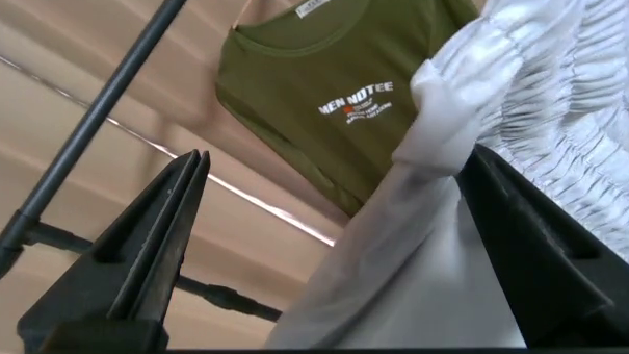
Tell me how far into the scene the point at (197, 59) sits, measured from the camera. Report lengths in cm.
That's 60.4 centimetres.
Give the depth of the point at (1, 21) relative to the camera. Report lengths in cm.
Approximately 42.8 centimetres.
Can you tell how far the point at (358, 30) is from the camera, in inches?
Its depth is about 19.6 inches.
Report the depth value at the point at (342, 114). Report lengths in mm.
Estimated at 637 millimetres.
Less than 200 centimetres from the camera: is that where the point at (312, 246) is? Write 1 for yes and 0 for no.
1
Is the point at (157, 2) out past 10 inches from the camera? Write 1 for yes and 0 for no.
1
